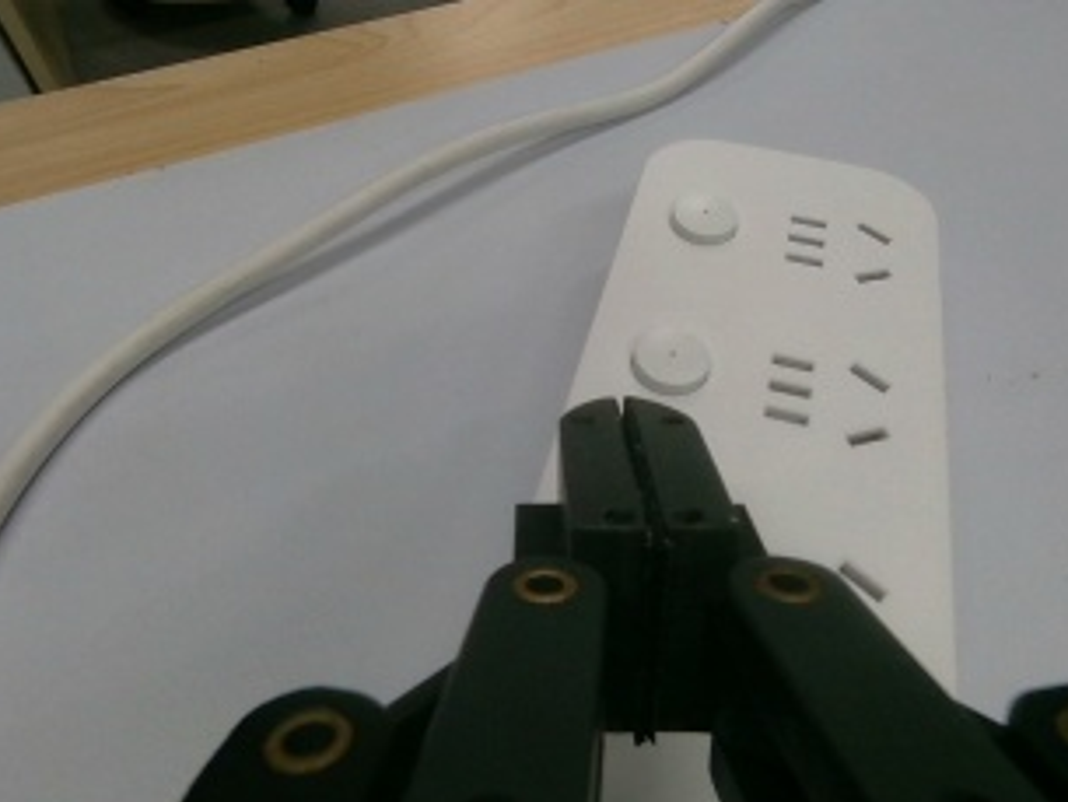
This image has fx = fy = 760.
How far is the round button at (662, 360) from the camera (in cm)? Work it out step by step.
Physical size ≈ 1.4 cm
Edges: (632, 360), (709, 360)
Size in the image = 709 − 632 = 77 px
Depth = focal length × physical size ÷ size in the image = 760 × 1.4 ÷ 77 = 13.8 cm
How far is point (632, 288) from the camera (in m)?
0.155
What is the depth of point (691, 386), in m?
0.138
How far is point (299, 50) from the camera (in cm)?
30.0
